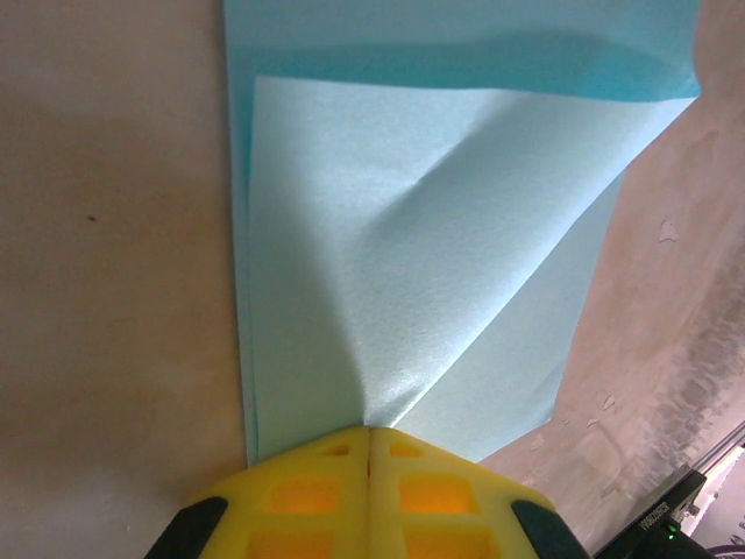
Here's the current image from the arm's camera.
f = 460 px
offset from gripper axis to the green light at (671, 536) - Right: 22.3 cm, then down: 24.2 cm
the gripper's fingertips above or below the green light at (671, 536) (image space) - Above
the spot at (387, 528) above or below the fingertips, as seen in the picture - Below
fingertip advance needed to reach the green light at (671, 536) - 15.1 cm
